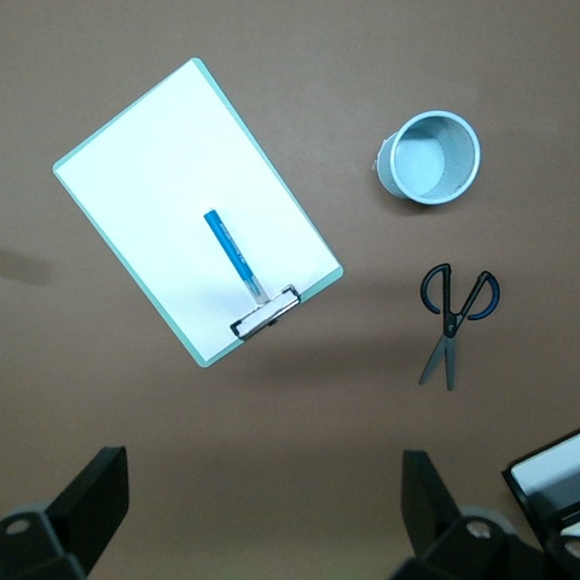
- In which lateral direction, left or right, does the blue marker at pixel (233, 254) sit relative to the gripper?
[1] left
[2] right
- [1]
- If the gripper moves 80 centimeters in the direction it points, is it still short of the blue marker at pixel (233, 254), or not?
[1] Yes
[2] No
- [2]
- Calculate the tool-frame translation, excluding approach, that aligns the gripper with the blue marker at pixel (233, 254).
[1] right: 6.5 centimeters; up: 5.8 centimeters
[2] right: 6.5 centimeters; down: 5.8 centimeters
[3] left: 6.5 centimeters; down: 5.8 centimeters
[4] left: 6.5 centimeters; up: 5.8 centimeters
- [4]
